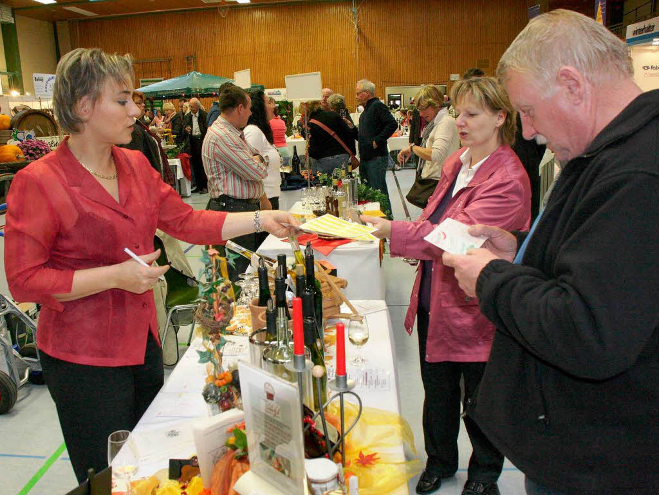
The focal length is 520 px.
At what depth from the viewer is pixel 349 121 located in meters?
8.25

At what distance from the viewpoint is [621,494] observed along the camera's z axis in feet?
3.37

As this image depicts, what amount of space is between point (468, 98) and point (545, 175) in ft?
17.8

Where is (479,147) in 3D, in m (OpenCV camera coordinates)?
(0.61, -0.41, 2.13)

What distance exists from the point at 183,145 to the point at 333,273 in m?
9.09

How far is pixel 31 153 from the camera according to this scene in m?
4.74

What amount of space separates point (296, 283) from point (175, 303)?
2.23 metres

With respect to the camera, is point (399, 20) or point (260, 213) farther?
point (399, 20)

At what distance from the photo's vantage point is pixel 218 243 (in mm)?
2068

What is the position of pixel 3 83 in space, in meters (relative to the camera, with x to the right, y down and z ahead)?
(-10.97, -5.51, 17.58)

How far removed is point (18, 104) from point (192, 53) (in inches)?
355

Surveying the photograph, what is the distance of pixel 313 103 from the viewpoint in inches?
365

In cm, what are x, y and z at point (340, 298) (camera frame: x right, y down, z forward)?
(4, 20, 205)

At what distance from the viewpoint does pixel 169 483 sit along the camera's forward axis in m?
1.17

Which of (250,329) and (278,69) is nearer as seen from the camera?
(250,329)

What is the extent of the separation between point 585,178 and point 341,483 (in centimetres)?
77

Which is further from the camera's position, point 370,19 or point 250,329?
point 370,19

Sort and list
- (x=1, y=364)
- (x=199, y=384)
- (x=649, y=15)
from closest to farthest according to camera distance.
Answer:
1. (x=199, y=384)
2. (x=1, y=364)
3. (x=649, y=15)

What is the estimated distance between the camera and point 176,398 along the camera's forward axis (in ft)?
5.38

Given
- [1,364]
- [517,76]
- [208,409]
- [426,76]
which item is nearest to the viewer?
[517,76]

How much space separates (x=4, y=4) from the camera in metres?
17.0

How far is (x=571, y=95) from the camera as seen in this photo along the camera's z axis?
102 centimetres

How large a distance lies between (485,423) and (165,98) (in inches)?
501
